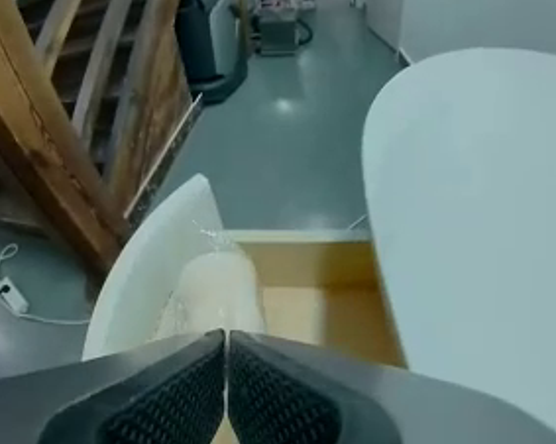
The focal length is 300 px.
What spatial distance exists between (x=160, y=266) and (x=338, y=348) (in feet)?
0.722

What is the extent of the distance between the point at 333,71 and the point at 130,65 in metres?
1.479

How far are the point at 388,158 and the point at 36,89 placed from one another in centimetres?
64.1

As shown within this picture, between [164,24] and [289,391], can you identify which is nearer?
[289,391]

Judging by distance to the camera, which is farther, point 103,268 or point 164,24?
point 164,24

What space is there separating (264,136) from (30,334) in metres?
1.370

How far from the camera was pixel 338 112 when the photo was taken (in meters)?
1.622

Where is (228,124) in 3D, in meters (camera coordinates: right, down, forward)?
(-0.270, -0.547, 1.595)

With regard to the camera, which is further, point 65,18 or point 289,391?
point 65,18

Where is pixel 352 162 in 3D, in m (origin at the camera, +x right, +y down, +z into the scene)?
(0.346, -0.271, 1.346)

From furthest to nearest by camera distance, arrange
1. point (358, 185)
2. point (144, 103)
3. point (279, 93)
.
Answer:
point (279, 93), point (358, 185), point (144, 103)

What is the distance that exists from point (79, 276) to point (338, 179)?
1.124 meters

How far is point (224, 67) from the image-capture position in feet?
5.454

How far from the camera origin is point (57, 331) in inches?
33.34

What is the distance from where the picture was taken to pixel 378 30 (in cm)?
239.5

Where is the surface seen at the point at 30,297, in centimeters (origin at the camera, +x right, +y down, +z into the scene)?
(-94.7, 32.1, 91.2)

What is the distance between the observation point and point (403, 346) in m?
0.105

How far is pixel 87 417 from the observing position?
4.9 centimetres

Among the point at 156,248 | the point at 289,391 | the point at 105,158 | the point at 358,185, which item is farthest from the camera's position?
the point at 358,185

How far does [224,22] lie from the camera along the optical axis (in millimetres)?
1505

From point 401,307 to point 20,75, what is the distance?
667 millimetres

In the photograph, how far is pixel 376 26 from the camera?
2441 mm

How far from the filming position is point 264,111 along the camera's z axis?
1.671 m
